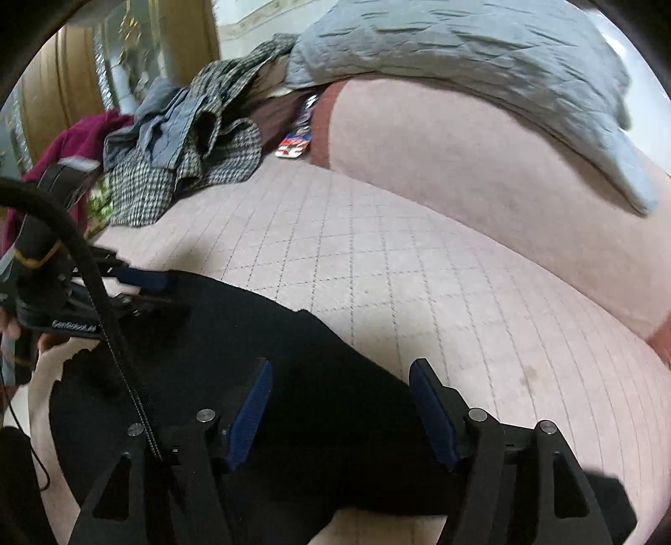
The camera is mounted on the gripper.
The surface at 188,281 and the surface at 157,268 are 9.6 centimeters apart.
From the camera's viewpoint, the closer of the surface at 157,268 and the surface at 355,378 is the surface at 355,378.
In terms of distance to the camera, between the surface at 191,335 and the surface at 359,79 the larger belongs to the surface at 359,79.
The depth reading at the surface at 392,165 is 35.7 centimeters.
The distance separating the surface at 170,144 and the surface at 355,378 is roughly 47.8 centimeters.
